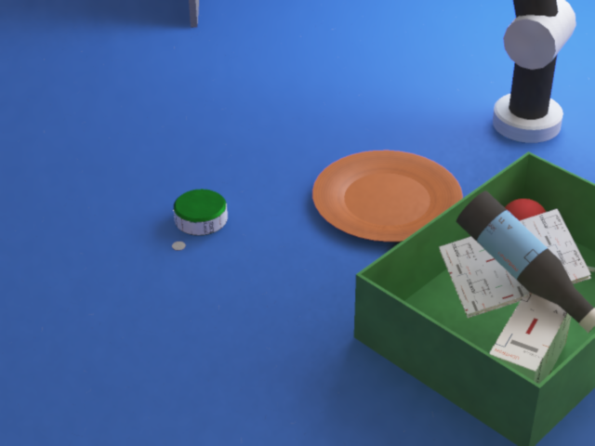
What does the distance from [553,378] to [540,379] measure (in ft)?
0.330

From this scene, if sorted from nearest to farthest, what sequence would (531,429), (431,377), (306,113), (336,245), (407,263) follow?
1. (531,429)
2. (431,377)
3. (407,263)
4. (336,245)
5. (306,113)

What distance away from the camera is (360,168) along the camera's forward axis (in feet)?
6.255

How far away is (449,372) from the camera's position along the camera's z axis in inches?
58.30

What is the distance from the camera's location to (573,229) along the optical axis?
5.752 ft

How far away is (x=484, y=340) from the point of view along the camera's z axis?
1.594m

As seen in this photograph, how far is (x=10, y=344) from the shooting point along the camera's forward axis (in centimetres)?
159.9

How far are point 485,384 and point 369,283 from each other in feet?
0.674

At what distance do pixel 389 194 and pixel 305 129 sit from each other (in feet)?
0.790

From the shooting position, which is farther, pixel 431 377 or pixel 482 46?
pixel 482 46

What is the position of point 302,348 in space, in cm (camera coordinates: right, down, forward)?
(0.7, 17.8, 158.8)

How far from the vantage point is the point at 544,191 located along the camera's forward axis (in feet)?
5.775

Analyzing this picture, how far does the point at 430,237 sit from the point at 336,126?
1.487ft

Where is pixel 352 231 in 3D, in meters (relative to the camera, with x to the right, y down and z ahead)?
(0.087, 0.014, 1.768)

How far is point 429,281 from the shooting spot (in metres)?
1.692

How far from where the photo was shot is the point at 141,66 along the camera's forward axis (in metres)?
2.190

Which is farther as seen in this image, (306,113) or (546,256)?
(306,113)
